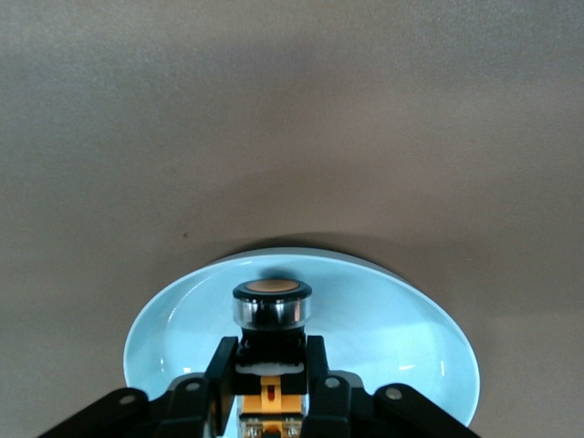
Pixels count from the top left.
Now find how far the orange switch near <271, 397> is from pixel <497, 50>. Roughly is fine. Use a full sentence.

The vector from pixel <497, 50> to the orange switch near <271, 397> has a length of 0.16m.

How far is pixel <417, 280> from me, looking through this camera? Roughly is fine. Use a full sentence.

The distance from the camera to pixel <417, 280> is 0.17m.

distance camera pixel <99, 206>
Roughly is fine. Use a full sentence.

From the viewpoint of this photo, pixel <99, 206> is 0.17m away.

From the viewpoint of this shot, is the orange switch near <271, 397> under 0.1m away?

nope

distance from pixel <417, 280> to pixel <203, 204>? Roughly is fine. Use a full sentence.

In the real scene, pixel <417, 280> and pixel <203, 204> are separated by 0.11m, point to point.

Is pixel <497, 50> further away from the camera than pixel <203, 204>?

nope

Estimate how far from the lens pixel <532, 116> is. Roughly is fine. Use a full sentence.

From where the picture was taken, pixel <532, 116> is about 0.13m away.

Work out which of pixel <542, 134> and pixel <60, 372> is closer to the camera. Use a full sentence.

In the depth comparison of pixel <542, 134> and pixel <60, 372>, the closer one is pixel <542, 134>.

